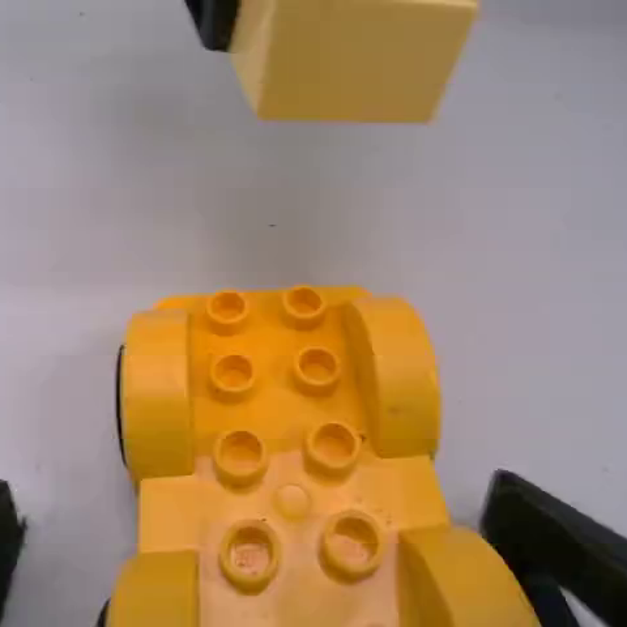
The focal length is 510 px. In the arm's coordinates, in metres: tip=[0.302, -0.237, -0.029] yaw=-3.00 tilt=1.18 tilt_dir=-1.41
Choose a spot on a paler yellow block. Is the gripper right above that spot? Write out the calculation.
Paler yellow block: at (312, 59)
Where the gripper would land: (250, 503)
Offset right in the image ≈ 0.012 m
Offset up in the image ≈ 0.043 m
Image right, in the arm's axes = (cos(yaw), sin(yaw)) = (cos(-3.00), sin(-3.00)) = (-0.990, -0.141)
Image up, in the arm's axes = (-sin(yaw), cos(yaw)) = (0.141, -0.990)
Move = offset right × image right + offset up × image up = 0.012 × (-0.990, -0.141) + 0.043 × (0.141, -0.990) = (-0.006, -0.044) m
Target = tip + move = (0.302, -0.237) + (-0.006, -0.044) = (0.296, -0.281) m
Distance to move = √((-0.006)² + (-0.044)²) = 0.044 m
Lined up (within 0.02 m)? 0.044 ≥ 0.02, so no
